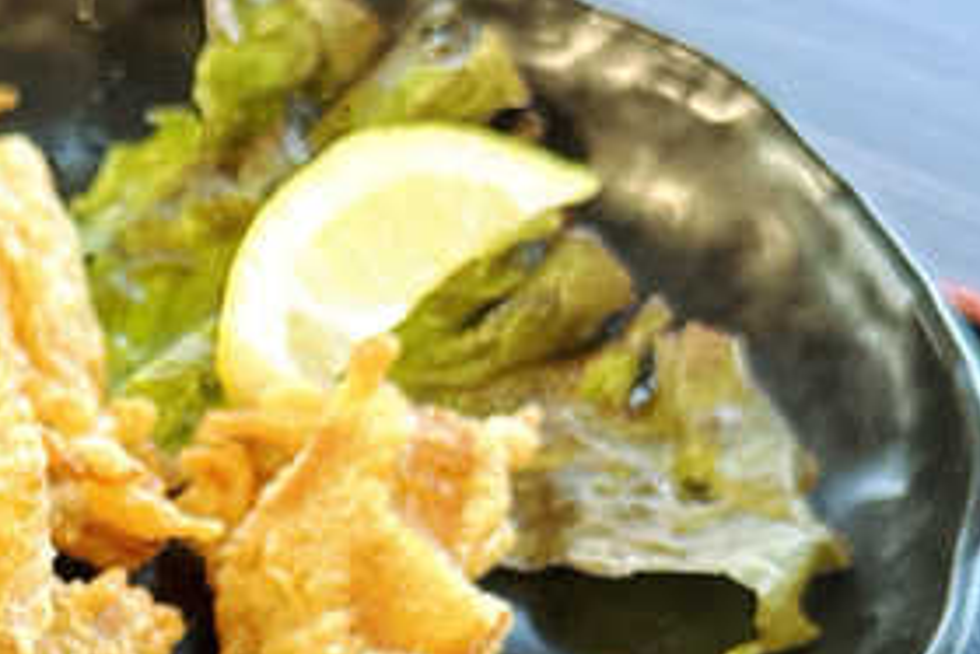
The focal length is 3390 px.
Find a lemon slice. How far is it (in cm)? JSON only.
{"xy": [376, 239], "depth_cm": 45.0}
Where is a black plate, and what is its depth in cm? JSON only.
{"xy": [89, 82], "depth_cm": 47.8}
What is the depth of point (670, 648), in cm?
42.3
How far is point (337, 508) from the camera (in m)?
0.41
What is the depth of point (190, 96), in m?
0.48
